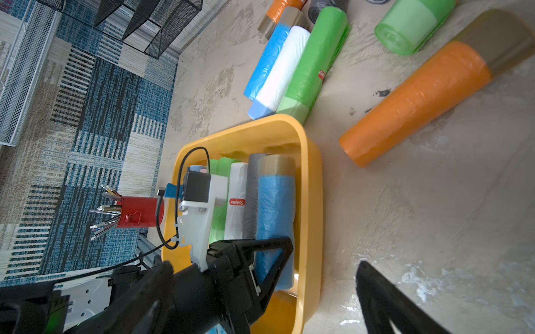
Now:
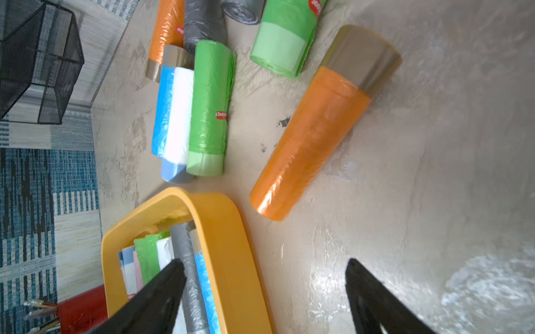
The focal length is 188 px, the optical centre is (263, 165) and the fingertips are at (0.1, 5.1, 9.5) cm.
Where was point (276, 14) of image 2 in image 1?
out of view
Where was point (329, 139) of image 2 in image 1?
[437, 106]
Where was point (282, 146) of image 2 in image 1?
[385, 105]
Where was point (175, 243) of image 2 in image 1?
[250, 167]
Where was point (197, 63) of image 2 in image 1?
[316, 25]
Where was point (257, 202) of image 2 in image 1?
[348, 145]
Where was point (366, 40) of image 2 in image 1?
[511, 25]
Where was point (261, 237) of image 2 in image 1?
[329, 184]
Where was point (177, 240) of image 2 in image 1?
[253, 165]
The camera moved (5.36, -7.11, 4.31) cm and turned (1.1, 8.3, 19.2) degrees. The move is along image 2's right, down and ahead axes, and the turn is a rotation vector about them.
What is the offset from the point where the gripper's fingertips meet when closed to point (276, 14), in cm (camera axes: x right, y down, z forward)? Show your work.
Match in image 1: out of view, so can't triangulate
Depth ≈ 15.2 cm
Right of the camera ≈ 1.0 cm
Down from the camera ≈ -11.5 cm
From the fingertips = (right, down, depth) - fingertips = (1.0, -11.5, 15.2) - (0.1, 5.1, 9.5) = (0.9, -16.6, 5.7) cm
Between the fingers? no
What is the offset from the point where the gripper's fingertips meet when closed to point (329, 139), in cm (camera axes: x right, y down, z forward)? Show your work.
Match in image 1: (437, 106)
Lens distortion: small
Without the rotation = (437, 106) rotated by (-1.1, -8.3, -19.2) degrees = (367, 72)
Shift in y = 72 - 139 = -67 px
Pixels from centre = 72 - 165 = -93 px
Depth = (focal length * move down - pixels from centre * move ahead) / shift = (188 * (-7.11) - (-93) * 4.31) / (-67) = (-1336.68 - (-400.83)) / (-67) = -935.85 / (-67) = 14.0 cm
Right of the camera = (x - centre x) * depth / focal length = (329 - 263) * 14.0 / 188 = 4.9 cm
Down from the camera = (y - centre y) * depth / focal length = (139 - 165) * 14.0 / 188 = -1.9 cm
From the fingertips = (right, down, depth) - fingertips = (4.9, -1.9, 14.0) - (0.1, 5.1, 9.5) = (4.8, -7.0, 4.5) cm
Between the fingers? no
